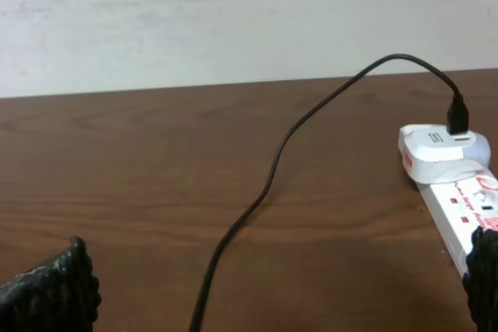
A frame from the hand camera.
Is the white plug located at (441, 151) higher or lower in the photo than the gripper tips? higher
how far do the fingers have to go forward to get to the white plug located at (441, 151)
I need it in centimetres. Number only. 21.2
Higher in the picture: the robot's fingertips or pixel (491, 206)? pixel (491, 206)
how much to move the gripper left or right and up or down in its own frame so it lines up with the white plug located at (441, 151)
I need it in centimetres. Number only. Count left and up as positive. (-14.0, -6.9)
